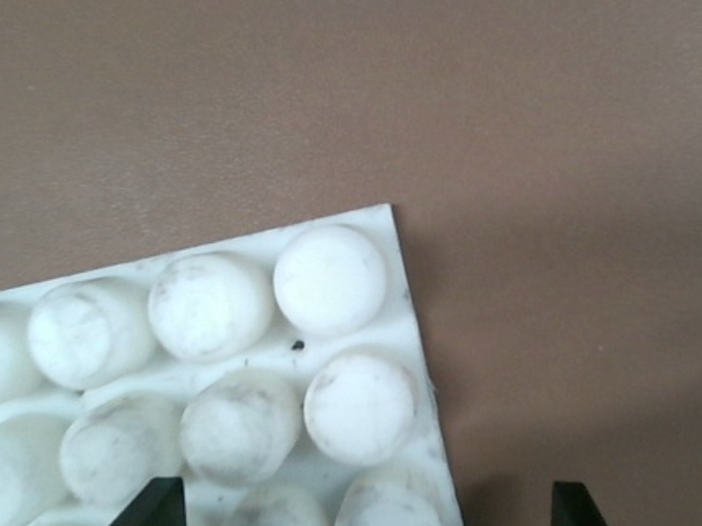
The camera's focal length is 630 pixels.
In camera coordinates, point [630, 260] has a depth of 16 centimeters.
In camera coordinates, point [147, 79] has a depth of 18 centimeters.
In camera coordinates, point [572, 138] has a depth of 16 centimeters.
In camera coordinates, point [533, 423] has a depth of 17 centimeters.
